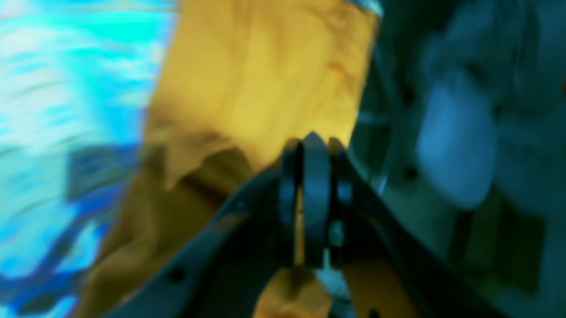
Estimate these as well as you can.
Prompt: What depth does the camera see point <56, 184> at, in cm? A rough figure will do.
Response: approx. 16 cm

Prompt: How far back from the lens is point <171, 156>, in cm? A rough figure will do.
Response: approx. 19 cm

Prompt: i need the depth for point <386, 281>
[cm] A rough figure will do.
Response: approx. 7 cm

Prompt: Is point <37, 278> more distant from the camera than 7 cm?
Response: yes

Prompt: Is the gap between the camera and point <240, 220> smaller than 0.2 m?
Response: yes

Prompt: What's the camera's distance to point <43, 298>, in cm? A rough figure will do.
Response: approx. 16 cm

